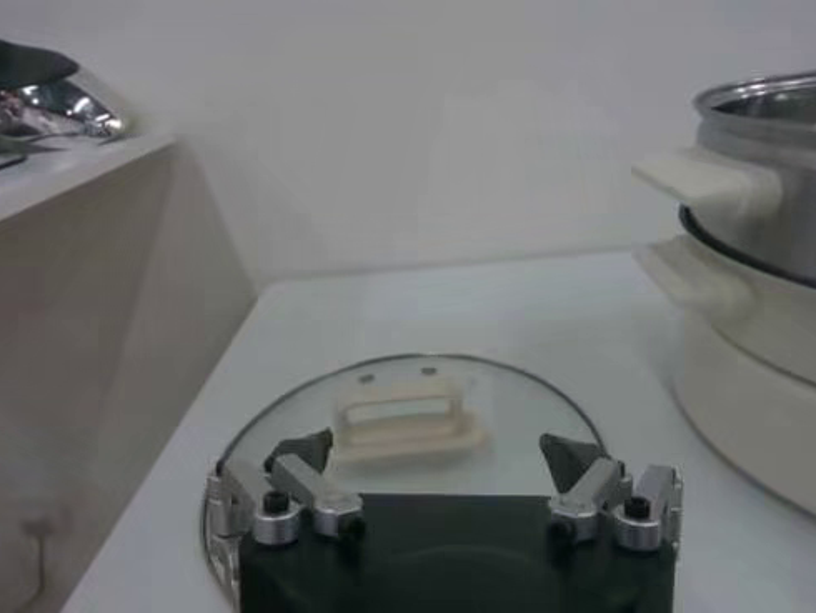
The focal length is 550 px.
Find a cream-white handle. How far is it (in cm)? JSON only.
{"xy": [711, 182], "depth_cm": 27.7}
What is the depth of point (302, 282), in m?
0.699
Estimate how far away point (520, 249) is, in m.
0.696
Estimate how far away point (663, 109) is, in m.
0.620
